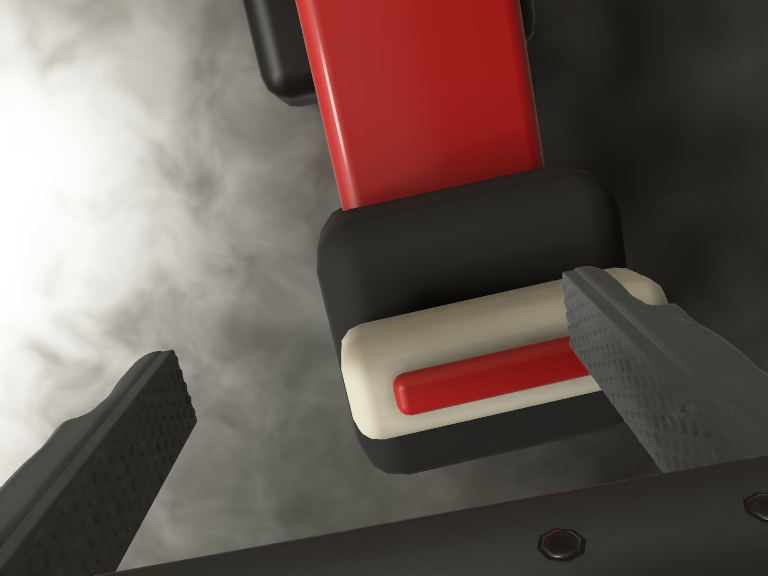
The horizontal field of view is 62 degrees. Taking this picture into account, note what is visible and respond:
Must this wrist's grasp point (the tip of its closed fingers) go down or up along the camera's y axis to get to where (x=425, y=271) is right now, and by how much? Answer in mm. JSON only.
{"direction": "up", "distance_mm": 24}

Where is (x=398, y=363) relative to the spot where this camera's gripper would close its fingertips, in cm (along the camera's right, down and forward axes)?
(0.8, 1.0, 4.5)

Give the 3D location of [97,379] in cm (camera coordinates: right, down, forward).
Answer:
(-22.0, 7.0, 49.6)

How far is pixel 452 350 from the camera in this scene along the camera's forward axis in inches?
9.08

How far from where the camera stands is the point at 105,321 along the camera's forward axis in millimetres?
486

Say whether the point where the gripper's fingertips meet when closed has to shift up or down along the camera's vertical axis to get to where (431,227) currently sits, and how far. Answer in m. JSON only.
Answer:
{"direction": "up", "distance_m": 0.042}

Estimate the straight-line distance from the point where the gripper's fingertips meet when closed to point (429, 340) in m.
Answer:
0.050

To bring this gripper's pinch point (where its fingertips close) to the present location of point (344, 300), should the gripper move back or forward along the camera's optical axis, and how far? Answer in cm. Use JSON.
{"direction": "forward", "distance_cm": 7.7}

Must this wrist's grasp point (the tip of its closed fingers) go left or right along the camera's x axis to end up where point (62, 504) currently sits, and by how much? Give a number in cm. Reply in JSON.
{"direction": "left", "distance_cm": 5.6}

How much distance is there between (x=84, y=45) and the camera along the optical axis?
44.3 cm

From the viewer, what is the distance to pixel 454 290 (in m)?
0.261

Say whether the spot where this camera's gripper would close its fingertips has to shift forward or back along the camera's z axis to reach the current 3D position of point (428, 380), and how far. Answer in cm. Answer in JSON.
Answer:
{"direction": "forward", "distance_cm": 4.0}

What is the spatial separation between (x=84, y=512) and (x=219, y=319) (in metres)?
0.374

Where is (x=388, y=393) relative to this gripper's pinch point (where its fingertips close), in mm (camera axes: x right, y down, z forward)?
(5, 21, 47)

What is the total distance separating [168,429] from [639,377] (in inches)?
4.59

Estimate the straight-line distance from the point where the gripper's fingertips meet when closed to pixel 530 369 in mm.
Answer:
69

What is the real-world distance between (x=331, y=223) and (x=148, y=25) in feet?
0.855

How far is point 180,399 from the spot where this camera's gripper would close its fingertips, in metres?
0.056

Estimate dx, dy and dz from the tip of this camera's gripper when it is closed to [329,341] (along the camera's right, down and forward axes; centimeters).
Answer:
(-3.9, 2.4, 31.7)

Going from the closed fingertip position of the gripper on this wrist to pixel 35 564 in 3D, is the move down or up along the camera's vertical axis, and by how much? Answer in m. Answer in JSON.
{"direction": "down", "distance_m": 0.028}
